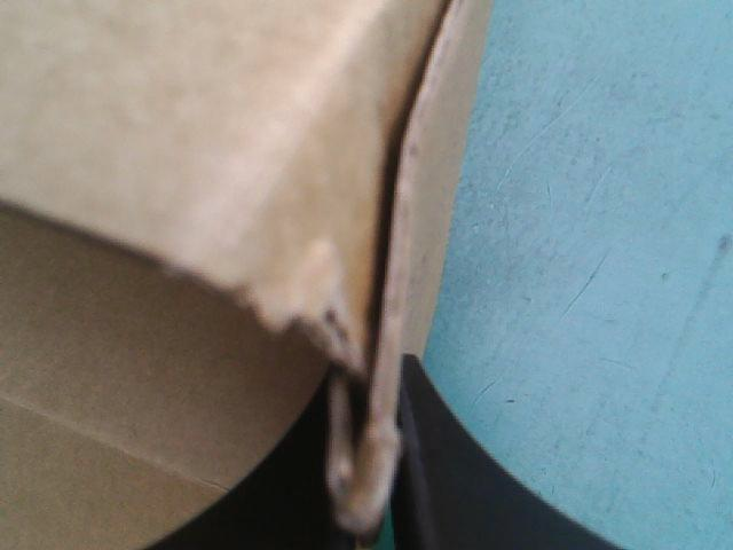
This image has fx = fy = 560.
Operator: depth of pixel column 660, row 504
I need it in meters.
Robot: 0.282 m
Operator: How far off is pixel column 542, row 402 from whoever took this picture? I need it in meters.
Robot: 0.297 m
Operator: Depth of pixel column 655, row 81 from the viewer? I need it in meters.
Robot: 0.338 m
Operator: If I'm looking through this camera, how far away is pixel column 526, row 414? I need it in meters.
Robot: 0.296 m
